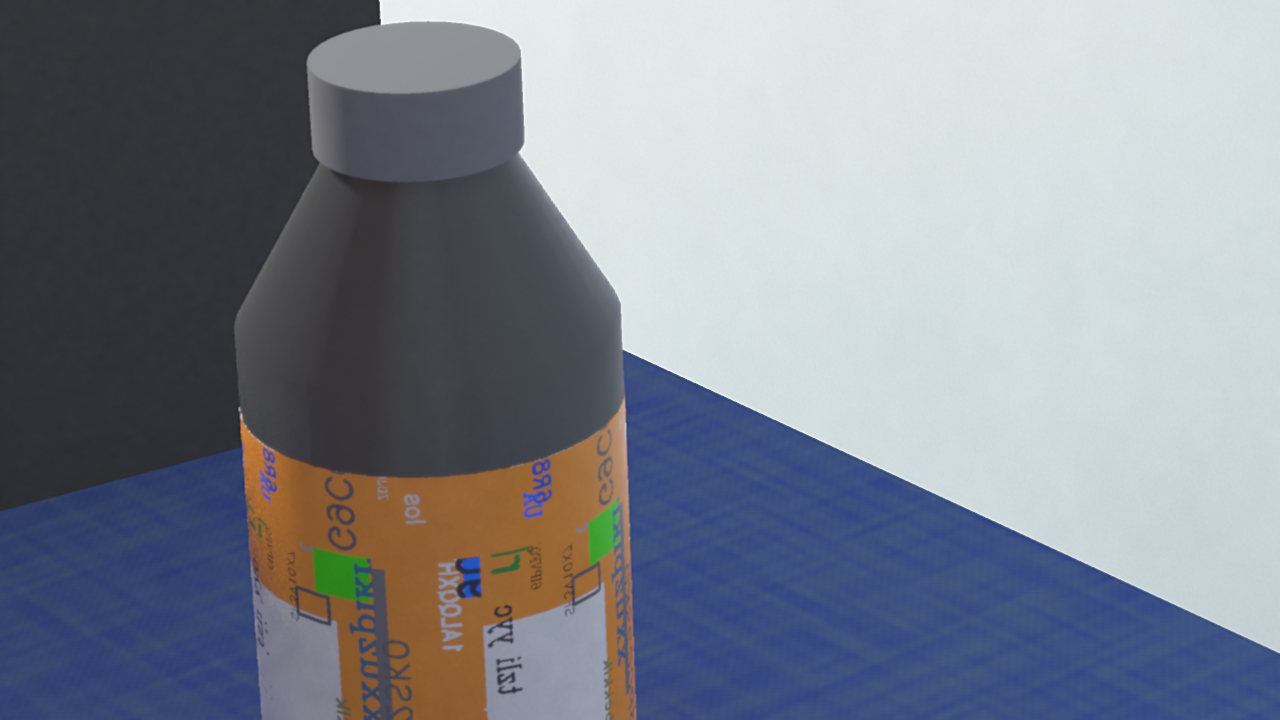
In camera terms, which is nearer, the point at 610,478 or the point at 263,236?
the point at 610,478

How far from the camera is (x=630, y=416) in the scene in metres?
0.823

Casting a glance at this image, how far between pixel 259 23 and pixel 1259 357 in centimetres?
31.0

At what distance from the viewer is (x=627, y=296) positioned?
1199mm

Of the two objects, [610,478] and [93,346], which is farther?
[93,346]

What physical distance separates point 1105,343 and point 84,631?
367 millimetres

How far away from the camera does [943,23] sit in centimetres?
106.5

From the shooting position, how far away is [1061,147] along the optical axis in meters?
1.044

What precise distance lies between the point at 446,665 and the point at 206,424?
0.622 ft

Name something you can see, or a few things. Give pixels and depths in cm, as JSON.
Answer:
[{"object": "bottle", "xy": [433, 410], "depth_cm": 61.5}]

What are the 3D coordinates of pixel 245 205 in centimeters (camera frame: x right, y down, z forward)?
(-7.1, -2.8, 79.9)

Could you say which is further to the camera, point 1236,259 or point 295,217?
point 1236,259

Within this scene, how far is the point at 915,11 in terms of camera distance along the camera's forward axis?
1.072 m

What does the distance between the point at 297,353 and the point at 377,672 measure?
0.048 meters

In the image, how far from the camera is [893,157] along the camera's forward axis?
1.094 metres

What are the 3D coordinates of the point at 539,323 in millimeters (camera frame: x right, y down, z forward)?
(-14, -5, 620)

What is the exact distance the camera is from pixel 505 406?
617mm

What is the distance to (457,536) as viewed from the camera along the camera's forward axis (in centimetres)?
62.3
